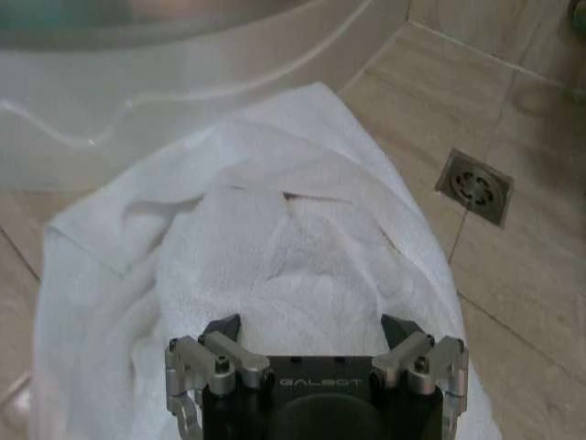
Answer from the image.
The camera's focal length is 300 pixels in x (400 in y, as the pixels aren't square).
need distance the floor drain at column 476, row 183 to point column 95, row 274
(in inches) 21.5 in
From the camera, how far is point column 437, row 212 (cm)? 44.9 cm
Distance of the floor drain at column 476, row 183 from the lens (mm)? 486 mm
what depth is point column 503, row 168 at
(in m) 0.506 m
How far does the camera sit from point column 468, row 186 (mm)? 481 mm
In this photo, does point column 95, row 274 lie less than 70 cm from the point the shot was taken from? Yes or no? yes
